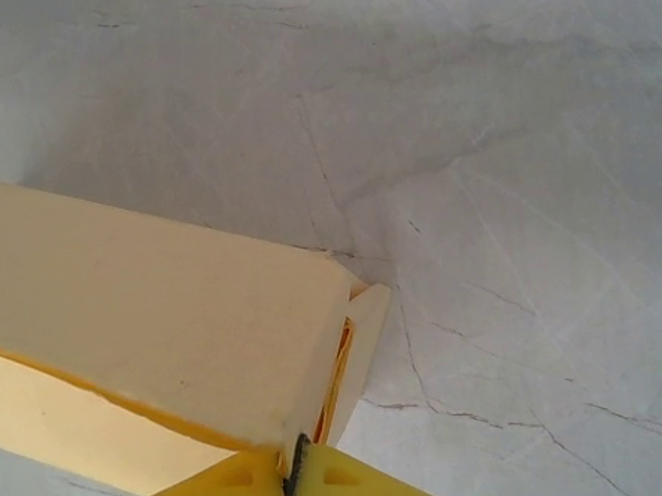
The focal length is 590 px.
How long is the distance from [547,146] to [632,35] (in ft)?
0.134

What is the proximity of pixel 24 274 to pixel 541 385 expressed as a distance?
15.7 centimetres

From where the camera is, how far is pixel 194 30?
210 mm

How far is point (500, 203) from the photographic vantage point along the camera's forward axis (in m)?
0.194

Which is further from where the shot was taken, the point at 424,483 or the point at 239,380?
the point at 424,483

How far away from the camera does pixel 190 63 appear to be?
0.211 metres

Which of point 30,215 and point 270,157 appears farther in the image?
point 270,157

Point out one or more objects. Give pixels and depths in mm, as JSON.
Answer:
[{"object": "box", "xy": [93, 303], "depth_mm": 106}]

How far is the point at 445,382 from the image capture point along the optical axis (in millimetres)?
198

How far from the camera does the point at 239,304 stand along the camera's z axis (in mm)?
108

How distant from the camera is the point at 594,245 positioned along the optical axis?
19.0 cm

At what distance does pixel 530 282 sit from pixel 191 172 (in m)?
0.122

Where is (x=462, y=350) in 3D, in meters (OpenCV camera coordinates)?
(0.043, 0.034, 0.197)

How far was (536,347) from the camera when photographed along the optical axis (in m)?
0.193

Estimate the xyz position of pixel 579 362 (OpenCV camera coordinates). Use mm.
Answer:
(78, 36, 191)

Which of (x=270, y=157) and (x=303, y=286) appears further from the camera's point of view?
(x=270, y=157)

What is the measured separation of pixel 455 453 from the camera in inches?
7.79

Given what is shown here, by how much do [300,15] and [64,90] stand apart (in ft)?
0.313
